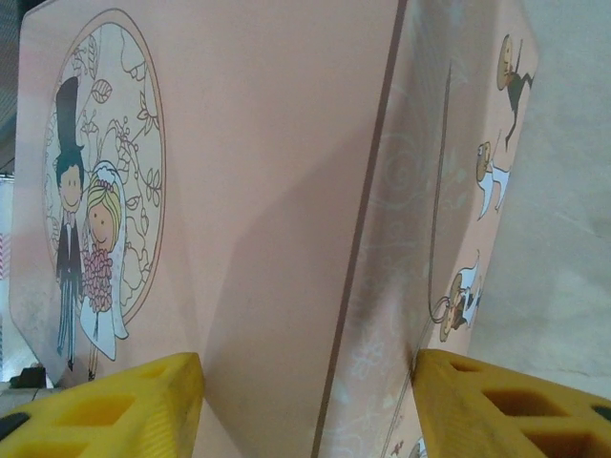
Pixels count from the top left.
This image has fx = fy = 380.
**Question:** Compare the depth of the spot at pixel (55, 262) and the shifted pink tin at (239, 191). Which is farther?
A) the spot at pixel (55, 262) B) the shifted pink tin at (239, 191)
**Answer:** A

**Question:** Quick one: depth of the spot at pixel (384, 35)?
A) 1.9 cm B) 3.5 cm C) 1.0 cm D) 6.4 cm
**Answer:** D

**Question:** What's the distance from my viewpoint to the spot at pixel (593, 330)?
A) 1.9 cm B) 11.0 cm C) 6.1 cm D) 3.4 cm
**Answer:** B

